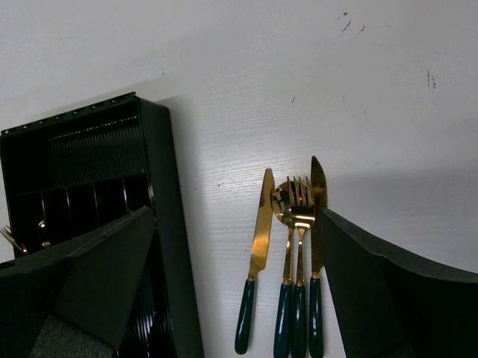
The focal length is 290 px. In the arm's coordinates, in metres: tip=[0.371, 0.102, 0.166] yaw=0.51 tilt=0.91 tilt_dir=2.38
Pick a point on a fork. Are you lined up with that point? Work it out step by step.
Fork: pixel (302, 210)
Going straight down, the gripper lands at: (291, 195)
Error right in the picture ≈ 0.011 m
Error up in the picture ≈ -0.014 m
Picture right, in the arm's axes = (cos(yaw), sin(yaw)) = (cos(0.51), sin(0.51)) = (0.873, 0.488)
Picture up, in the arm's axes = (-sin(yaw), cos(yaw)) = (-0.488, 0.873)
Move = error right × picture right + error up × picture up = 0.011 × (0.873, 0.488) + (-0.014) × (-0.488, 0.873) = (0.016, -0.007) m
New position = tip + move = (0.371, 0.102) + (0.016, -0.007) = (0.387, 0.095) m
Length of the move = √(0.016² + (-0.007)²) = 0.017 m
Lined up (within 0.02 m)? 0.017 < 0.02, so yes
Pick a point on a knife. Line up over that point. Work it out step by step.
Knife: pixel (259, 249)
Going straight down, the gripper lands at: (291, 195)
Error right in the picture ≈ -0.036 m
Error up in the picture ≈ -0.058 m
Picture right, in the arm's axes = (cos(yaw), sin(yaw)) = (cos(0.51), sin(0.51)) = (0.873, 0.488)
Picture up, in the arm's axes = (-sin(yaw), cos(yaw)) = (-0.488, 0.873)
Move = error right × picture right + error up × picture up = -0.036 × (0.873, 0.488) + (-0.058) × (-0.488, 0.873) = (-0.003, -0.068) m
New position = tip + move = (0.371, 0.102) + (-0.003, -0.068) = (0.368, 0.034) m
Length of the move = √((-0.003)² + (-0.068)²) = 0.068 m
Lined up to begin with (within 0.02 m)? 0.068 ≥ 0.02, so no
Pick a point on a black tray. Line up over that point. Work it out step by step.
Black tray: pixel (82, 167)
Going straight down, the gripper lands at: (291, 195)
Error right in the picture ≈ -0.266 m
Error up in the picture ≈ 0.028 m
Picture right, in the arm's axes = (cos(yaw), sin(yaw)) = (cos(0.51), sin(0.51)) = (0.873, 0.488)
Picture up, in the arm's axes = (-sin(yaw), cos(yaw)) = (-0.488, 0.873)
Move = error right × picture right + error up × picture up = -0.266 × (0.873, 0.488) + 0.028 × (-0.488, 0.873) = (-0.246, -0.105) m
New position = tip + move = (0.371, 0.102) + (-0.246, -0.105) = (0.125, -0.003) m
Length of the move = √((-0.246)² + (-0.105)²) = 0.267 m
Lined up to begin with (within 0.02 m)? 0.267 ≥ 0.02, so no
